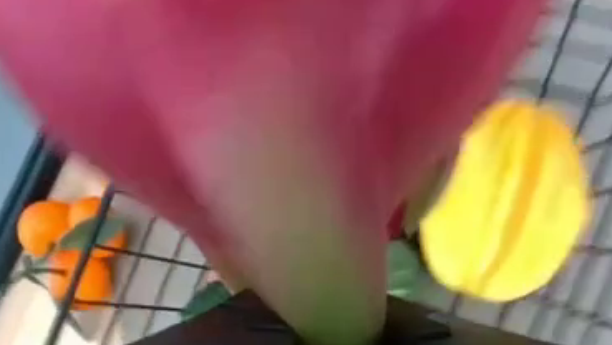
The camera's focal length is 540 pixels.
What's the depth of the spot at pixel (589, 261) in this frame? about 12.4 inches
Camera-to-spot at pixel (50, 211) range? about 15.8 inches
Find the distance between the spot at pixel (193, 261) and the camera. about 14.9 inches
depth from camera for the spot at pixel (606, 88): about 13.5 inches
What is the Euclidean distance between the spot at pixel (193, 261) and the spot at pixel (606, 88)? about 11.4 inches
